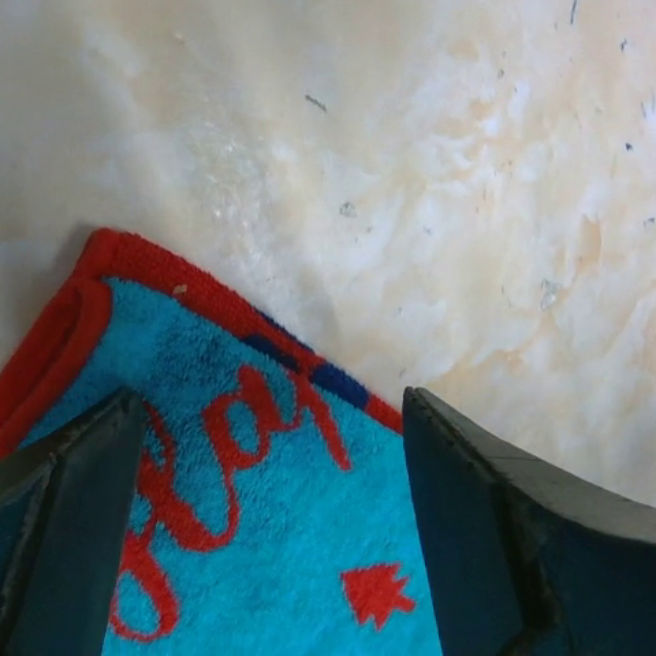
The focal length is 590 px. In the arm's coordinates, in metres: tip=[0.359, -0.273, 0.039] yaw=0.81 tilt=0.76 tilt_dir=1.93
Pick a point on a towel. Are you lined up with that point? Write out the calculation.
Towel: at (271, 563)
Spot straight below the gripper: (248, 386)
Offset right in the picture ≈ 0.007 m
Offset up in the picture ≈ -0.057 m
Picture right, in the arm's axes = (cos(yaw), sin(yaw)) = (cos(0.81), sin(0.81)) = (0.689, 0.724)
Picture up, in the arm's axes = (-sin(yaw), cos(yaw)) = (-0.724, 0.689)
Move = offset right * picture right + offset up * picture up = 0.007 * (0.689, 0.724) + (-0.057) * (-0.724, 0.689) = (0.046, -0.034) m
New position = tip + move = (0.359, -0.273) + (0.046, -0.034) = (0.405, -0.307) m
Length of the move = sqrt(0.046^2 + (-0.034)^2) = 0.057 m
Lined up (within 0.02 m)? 0.057 >= 0.02, so no
